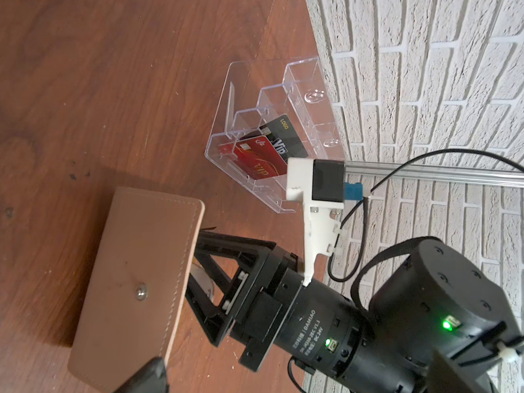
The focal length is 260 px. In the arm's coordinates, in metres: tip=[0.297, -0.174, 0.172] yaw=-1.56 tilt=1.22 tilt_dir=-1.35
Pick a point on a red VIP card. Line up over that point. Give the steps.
Red VIP card: pixel (262, 162)
Going straight down, the gripper lands at: (32, 281)
Gap right in the image ≈ 0.208 m
Gap up in the image ≈ 0.043 m
Image right, in the arm's axes = (cos(yaw), sin(yaw)) = (cos(-1.56), sin(-1.56)) = (0.011, -1.000)
Image up, in the arm's axes = (-sin(yaw), cos(yaw)) = (1.000, 0.011)
Move = gap right * image right + gap up * image up = 0.208 * (0.011, -1.000) + 0.043 * (1.000, 0.011) = (0.045, -0.208) m
Goal = tip + move = (0.297, -0.174) + (0.045, -0.208) = (0.342, -0.382) m
Length of the move = sqrt(0.045^2 + (-0.208)^2) = 0.213 m
Lined up already (within 0.02 m)? 0.213 >= 0.02, so no
